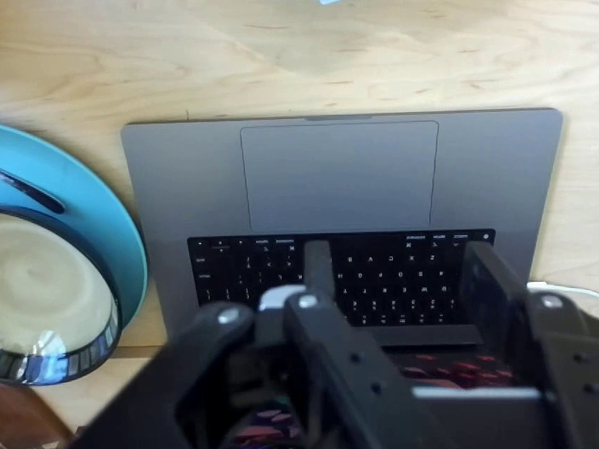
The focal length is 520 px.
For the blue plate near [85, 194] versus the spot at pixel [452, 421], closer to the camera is the spot at pixel [452, 421].
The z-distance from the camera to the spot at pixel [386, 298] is 50.6 cm.
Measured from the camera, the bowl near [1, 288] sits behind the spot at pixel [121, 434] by 40.8 cm.
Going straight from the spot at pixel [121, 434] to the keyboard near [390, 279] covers 42.6 cm.
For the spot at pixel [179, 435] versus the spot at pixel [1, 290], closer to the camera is the spot at pixel [179, 435].
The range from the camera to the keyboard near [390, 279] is 49.4 cm.
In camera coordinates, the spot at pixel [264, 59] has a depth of 39.9 cm.
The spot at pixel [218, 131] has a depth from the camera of 42.2 cm.
